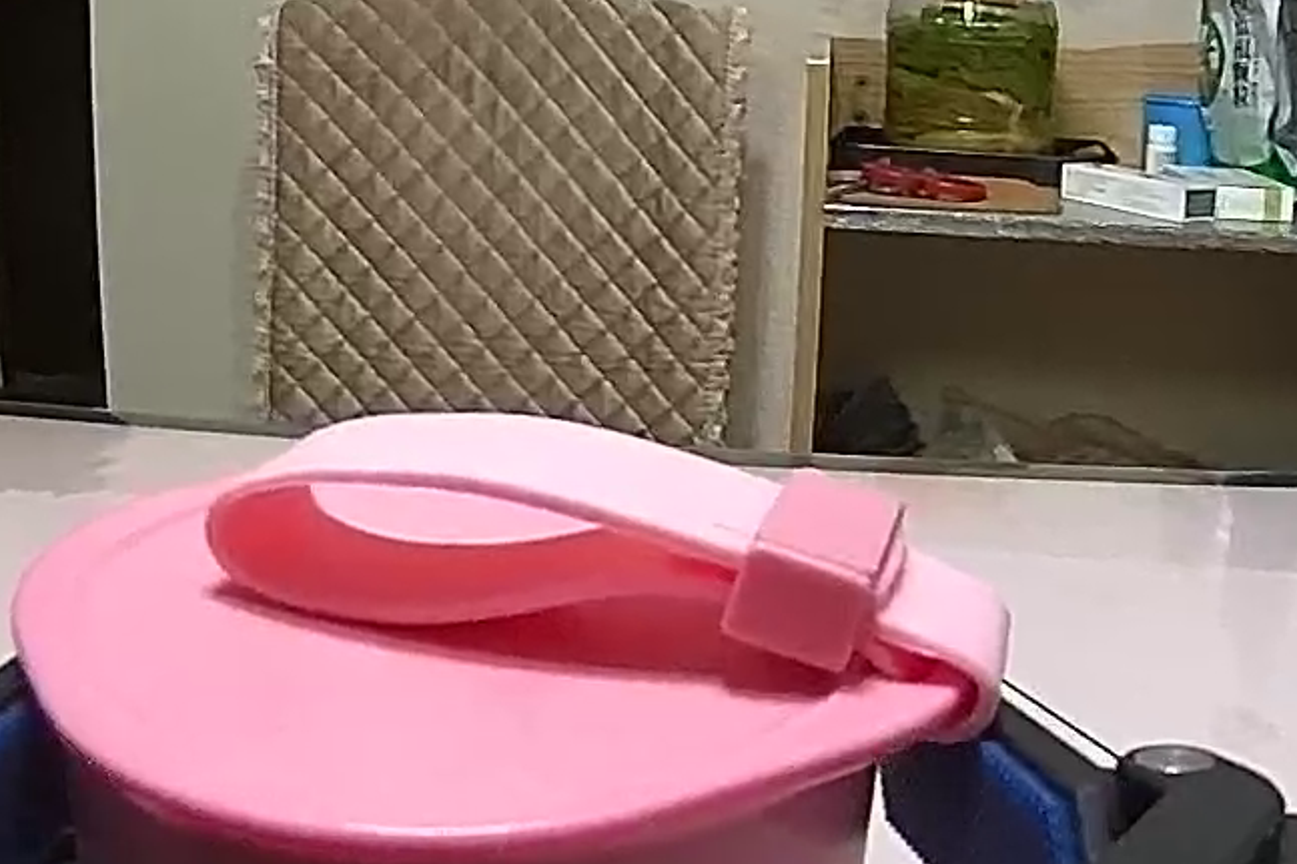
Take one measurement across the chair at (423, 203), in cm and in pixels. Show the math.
Real size ≈ 42.1 cm
Edges: (250, 195), (743, 220)
Size in the image = √((743 - 250)² + (220 - 195)²) = 494 px
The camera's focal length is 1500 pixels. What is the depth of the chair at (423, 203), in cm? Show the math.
Depth = focal length × real size / size in the image = 1500 × 42.1 / 494 = 127.8 cm
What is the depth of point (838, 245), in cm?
125.2
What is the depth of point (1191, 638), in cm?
44.2
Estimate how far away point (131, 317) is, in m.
1.540
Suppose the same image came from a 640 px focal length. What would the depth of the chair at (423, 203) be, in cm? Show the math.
Depth = focal length × real size / size in the image = 640 × 42.1 / 494 = 54.5 cm
